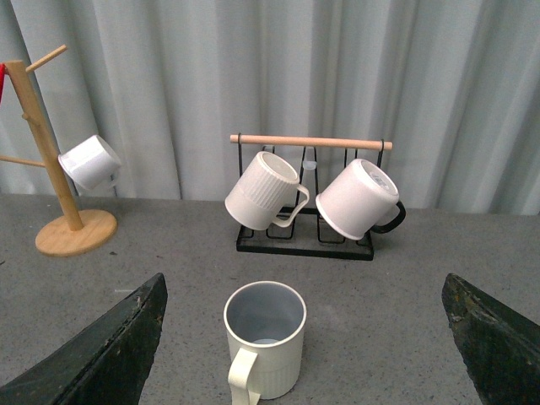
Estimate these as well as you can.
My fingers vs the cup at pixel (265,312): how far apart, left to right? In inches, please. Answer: It's 0.6 in left.
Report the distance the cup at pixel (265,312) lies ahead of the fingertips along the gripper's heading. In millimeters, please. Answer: Roughly 198 mm.
